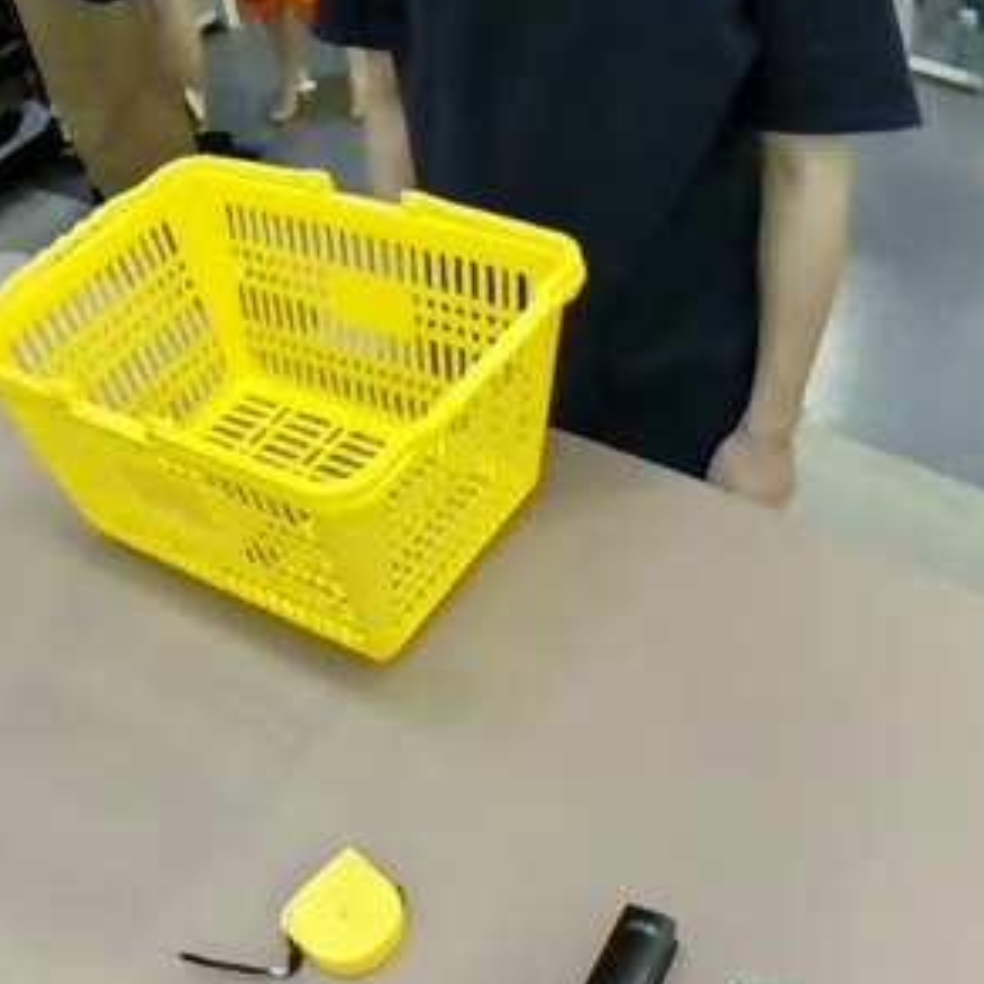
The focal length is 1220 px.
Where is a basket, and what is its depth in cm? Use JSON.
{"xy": [281, 379], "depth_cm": 94.4}
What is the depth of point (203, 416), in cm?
94.3
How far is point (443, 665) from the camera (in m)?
0.764
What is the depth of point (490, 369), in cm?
64.9
